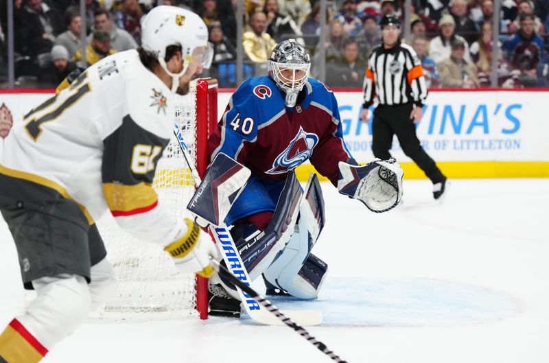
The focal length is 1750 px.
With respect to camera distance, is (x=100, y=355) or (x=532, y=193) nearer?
(x=100, y=355)

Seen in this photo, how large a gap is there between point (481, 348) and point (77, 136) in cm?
213

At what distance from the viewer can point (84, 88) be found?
4214 millimetres

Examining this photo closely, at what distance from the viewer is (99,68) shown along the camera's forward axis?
14.0 ft

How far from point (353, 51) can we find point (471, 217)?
4.16m

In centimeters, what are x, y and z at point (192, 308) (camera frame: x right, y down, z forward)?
(-31, 48, 662)

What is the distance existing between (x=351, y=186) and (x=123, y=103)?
9.13 feet

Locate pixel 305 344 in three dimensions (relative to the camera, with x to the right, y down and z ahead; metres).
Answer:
(0.11, 0.55, 5.93)

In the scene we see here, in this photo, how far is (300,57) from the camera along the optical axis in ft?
21.0

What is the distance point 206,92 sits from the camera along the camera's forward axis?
21.4 feet

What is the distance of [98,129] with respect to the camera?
410 centimetres

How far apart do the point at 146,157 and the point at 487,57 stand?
11.8m

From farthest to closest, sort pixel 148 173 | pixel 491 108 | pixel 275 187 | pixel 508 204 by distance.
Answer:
1. pixel 491 108
2. pixel 508 204
3. pixel 275 187
4. pixel 148 173

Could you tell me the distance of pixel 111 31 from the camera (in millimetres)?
14600

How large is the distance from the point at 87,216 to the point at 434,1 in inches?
468

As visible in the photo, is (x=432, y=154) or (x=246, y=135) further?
(x=432, y=154)

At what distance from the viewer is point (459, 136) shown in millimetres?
14476

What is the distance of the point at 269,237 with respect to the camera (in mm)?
6347

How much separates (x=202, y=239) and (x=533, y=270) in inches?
163

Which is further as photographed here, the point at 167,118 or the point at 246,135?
the point at 246,135

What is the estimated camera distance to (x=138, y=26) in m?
14.8

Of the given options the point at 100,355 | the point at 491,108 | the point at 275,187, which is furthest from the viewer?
the point at 491,108

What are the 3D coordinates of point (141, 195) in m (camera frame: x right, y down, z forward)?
(-0.31, 0.03, 4.10)
